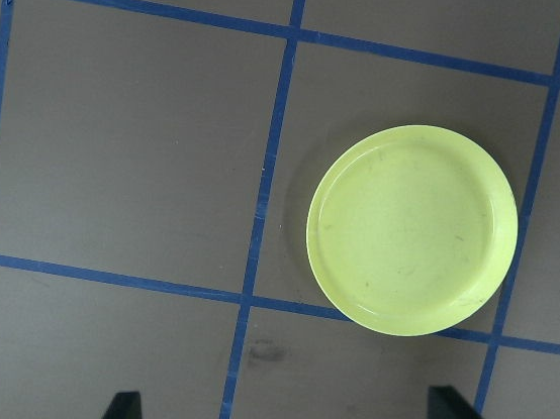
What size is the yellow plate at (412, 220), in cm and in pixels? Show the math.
Physical size ≈ 18.2 cm
Opposite edges: (336, 306), (487, 155)
Apparent size = √((487 − 336)² + (306 − 155)²) = 214 px
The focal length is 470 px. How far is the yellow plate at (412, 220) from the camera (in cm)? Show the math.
Distance from the camera = focal length × physical size ÷ apparent size = 470 × 18.2 ÷ 214 = 40.0 cm
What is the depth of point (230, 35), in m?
0.39
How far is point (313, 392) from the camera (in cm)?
43.7
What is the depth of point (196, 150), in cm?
40.6
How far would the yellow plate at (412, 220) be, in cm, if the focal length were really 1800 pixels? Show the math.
Distance from the camera = focal length × physical size ÷ apparent size = 1800 × 18.2 ÷ 214 = 153.1 cm
